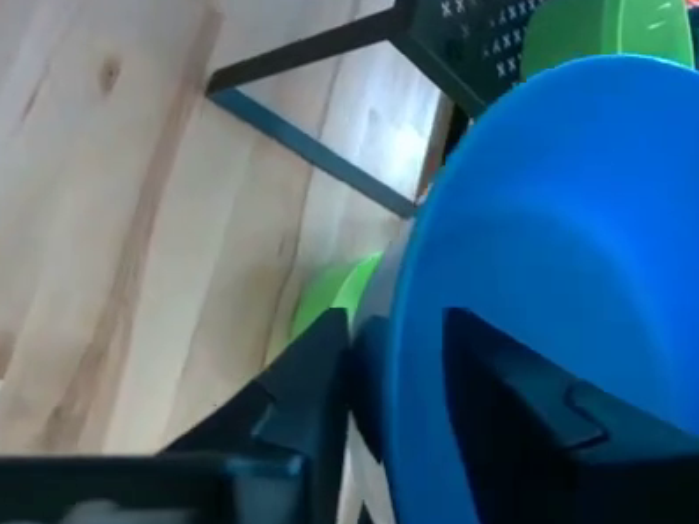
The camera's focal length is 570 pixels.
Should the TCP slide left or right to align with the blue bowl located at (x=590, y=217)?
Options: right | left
right

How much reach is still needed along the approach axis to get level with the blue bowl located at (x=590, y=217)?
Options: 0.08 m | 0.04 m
0.04 m

